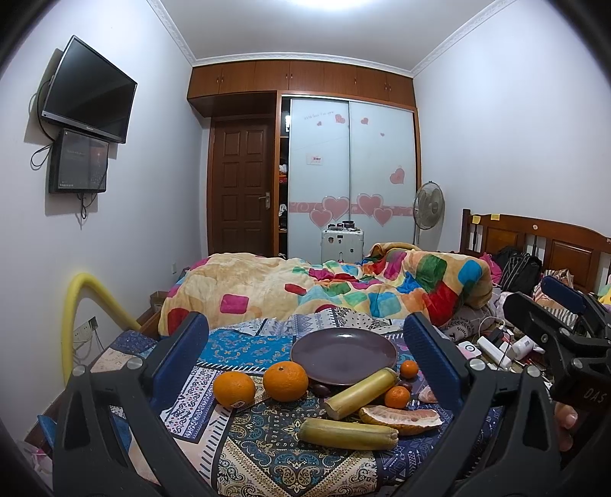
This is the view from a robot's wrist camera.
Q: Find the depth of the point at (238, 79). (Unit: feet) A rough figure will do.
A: Looks like 6 feet.
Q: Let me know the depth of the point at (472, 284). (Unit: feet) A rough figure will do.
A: Maybe 2 feet.
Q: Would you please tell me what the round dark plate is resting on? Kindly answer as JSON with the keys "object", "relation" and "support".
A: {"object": "plate", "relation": "on", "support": "patterned cloth"}
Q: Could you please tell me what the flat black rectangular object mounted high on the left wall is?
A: It is a flat-screen television or monitor.
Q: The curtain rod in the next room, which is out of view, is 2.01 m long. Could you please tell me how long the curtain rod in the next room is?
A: The curtain rod in the next room is 2.01 m long.
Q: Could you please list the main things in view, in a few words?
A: Plate, orange fruits, bed, wardrobe, fan, wall-mounted screen, door
